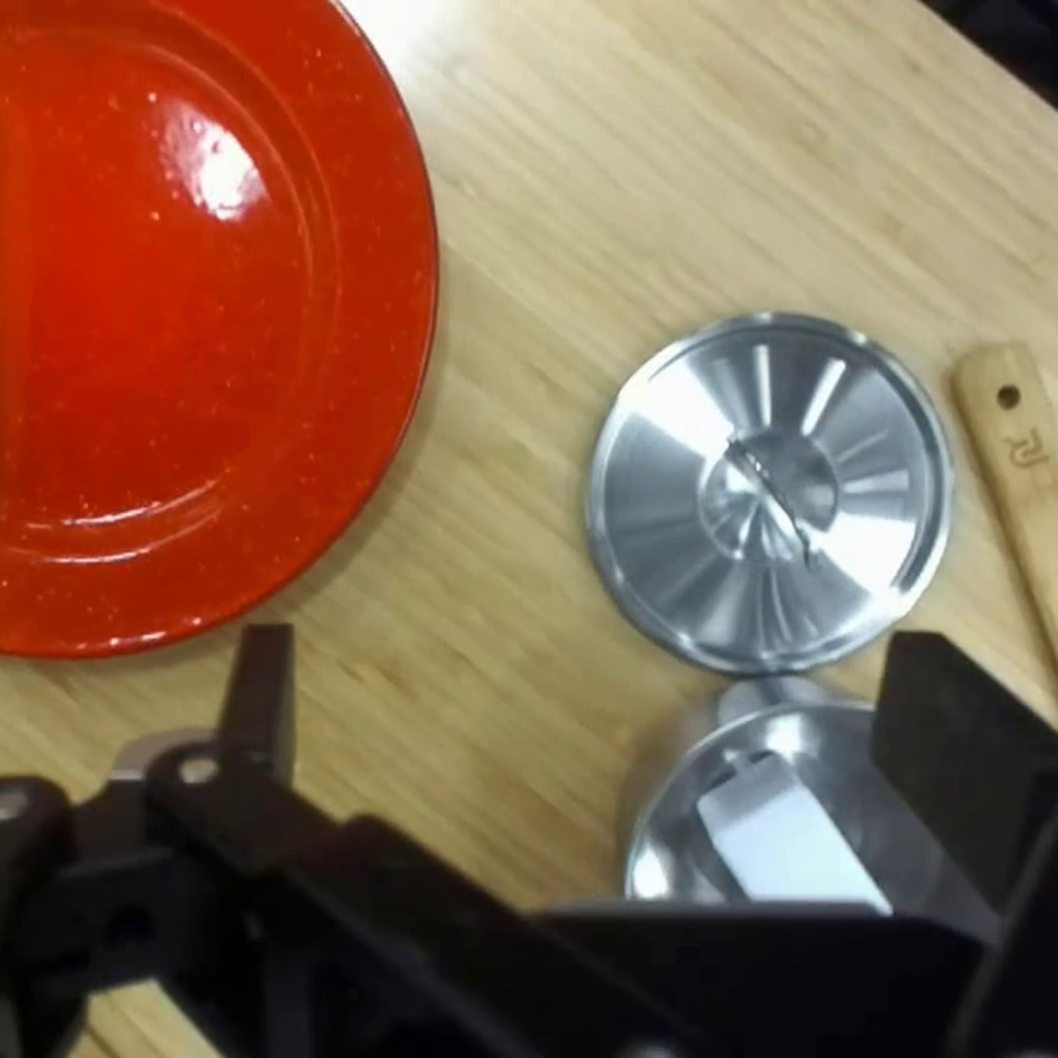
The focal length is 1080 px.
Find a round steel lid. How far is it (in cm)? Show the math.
Pixel: (769, 472)
Endpoints: (595, 451), (946, 539)
Span in the image = sqrt((946 - 595)^2 + (539 - 451)^2) = 362 px
True span: about 12.1 cm
Distance = focal length * true span / span in the image = 1080 * 12.1 / 362 = 36.1 cm
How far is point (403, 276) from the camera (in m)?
0.355
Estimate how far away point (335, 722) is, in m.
0.397
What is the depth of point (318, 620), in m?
0.393
